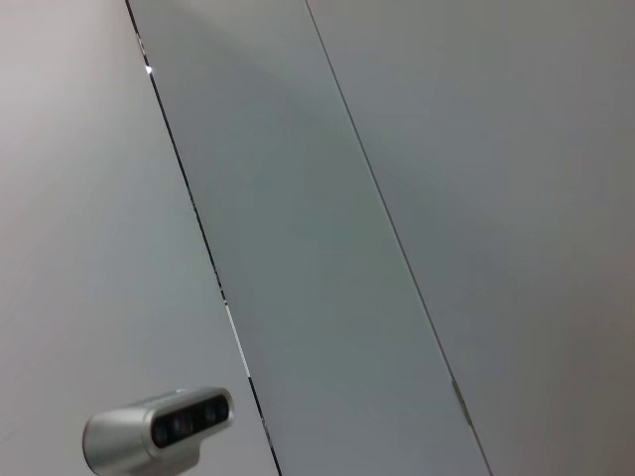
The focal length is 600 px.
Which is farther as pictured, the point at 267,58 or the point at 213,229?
the point at 213,229

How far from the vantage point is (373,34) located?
2.048 feet

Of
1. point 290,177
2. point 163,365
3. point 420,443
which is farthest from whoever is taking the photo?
point 163,365

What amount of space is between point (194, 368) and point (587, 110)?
0.666 meters

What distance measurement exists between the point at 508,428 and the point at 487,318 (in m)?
0.108

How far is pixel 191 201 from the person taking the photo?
100.5 cm

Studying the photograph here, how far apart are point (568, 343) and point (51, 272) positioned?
69.0 cm

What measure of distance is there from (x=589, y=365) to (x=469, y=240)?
15.0cm

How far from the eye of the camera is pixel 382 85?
0.627m

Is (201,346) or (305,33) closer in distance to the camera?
(305,33)

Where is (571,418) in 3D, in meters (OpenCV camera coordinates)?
(0.216, 0.156, 0.528)

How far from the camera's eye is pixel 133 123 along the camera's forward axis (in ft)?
3.284

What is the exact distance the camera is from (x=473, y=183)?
56.2 cm

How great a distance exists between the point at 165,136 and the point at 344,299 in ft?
1.572

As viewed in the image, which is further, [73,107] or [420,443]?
[73,107]

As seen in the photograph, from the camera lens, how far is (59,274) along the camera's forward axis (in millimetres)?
867

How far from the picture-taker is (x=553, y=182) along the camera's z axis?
19.78 inches

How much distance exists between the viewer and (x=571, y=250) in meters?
0.502

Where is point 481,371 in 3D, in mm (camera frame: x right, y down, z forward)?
(155, 130, 595)

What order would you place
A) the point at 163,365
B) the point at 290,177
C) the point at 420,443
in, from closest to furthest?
the point at 420,443 → the point at 290,177 → the point at 163,365

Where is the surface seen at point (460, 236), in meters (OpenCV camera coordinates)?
(0.133, -0.003, 0.584)

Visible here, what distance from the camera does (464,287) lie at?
592 mm

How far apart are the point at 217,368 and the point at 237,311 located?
9.1 cm
